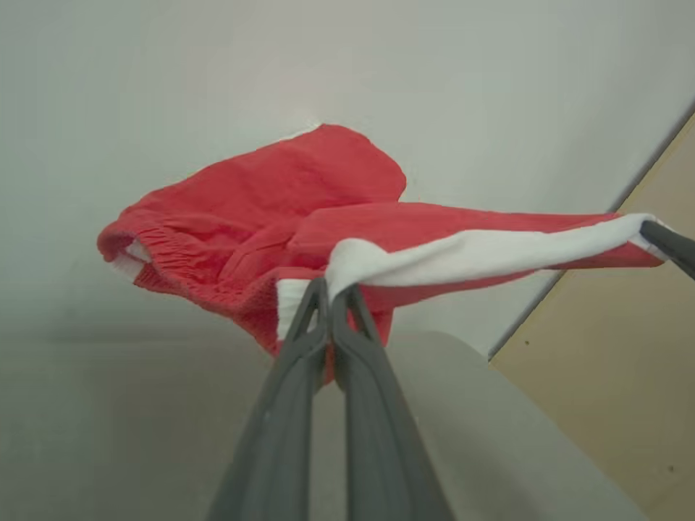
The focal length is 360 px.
Prompt: What's the depth to the spot at (45, 145)? Use cm.
Response: 26.9 cm

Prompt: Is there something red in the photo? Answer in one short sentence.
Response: Yes, there is a red item with white parts.

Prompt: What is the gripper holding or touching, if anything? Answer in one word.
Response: Clothing

Prompt: camera to the spot at (100, 101) distance pls
Use cm.
Response: 27.6 cm

Prompt: Between the spot at pixel (43, 108) and the spot at (454, 124), which is at greater depth?
Response: the spot at (454, 124)

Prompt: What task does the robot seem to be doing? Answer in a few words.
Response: Handling or folding a garment

